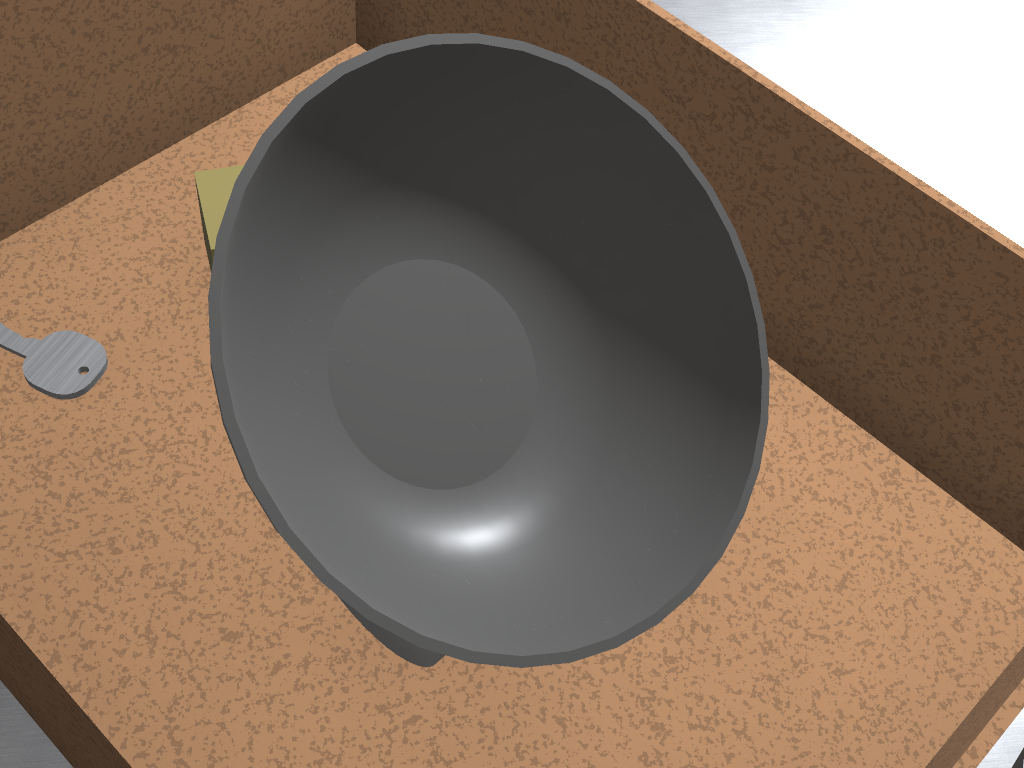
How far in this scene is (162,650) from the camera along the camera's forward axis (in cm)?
43.7

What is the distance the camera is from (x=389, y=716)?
1.411 ft

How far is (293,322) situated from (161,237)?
0.620 ft

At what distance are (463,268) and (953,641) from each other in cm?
22.0

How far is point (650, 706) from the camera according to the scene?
44.0 cm

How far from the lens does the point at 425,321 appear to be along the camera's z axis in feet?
1.319

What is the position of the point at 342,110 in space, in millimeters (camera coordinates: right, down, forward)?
(-46, -75, 359)

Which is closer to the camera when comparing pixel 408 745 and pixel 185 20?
pixel 408 745

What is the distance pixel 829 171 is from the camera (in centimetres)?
45.3

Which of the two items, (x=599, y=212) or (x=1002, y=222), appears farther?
(x=1002, y=222)

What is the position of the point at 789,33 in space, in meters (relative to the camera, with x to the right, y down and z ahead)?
(0.139, -0.176, 0.660)

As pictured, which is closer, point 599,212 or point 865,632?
point 599,212

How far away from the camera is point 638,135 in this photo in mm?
397

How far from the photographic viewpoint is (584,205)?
0.414 m

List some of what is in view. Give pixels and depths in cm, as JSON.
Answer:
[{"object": "bowl", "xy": [488, 350], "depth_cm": 41.1}]

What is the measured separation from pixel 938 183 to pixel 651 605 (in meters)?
0.324

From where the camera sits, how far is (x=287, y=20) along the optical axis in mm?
578

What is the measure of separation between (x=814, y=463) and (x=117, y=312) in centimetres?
27.8
